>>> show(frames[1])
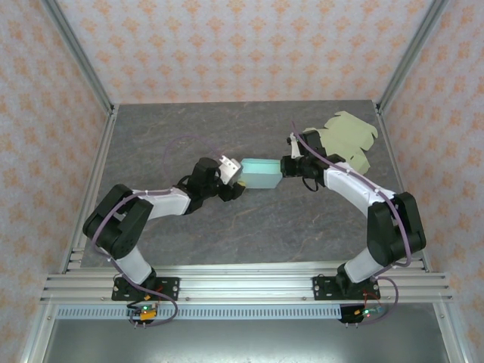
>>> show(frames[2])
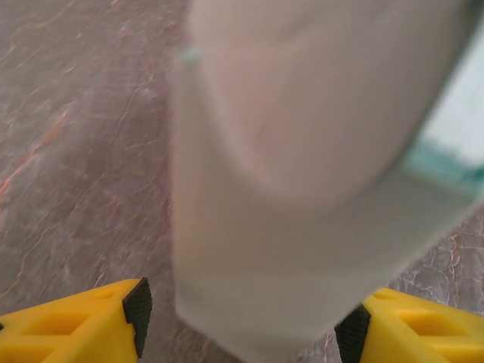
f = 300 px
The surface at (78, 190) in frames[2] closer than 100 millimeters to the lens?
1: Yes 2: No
2
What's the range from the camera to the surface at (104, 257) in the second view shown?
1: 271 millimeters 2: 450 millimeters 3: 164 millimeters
3
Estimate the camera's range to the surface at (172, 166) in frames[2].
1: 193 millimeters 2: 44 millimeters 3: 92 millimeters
1
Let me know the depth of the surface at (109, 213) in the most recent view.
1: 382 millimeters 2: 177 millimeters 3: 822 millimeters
2
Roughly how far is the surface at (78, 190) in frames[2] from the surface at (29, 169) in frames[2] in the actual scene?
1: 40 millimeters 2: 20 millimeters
1
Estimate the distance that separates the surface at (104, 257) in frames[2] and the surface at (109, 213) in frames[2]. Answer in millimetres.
27 millimeters.
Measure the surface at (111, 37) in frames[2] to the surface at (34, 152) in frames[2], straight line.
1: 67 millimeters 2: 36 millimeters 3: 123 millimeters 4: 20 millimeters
3
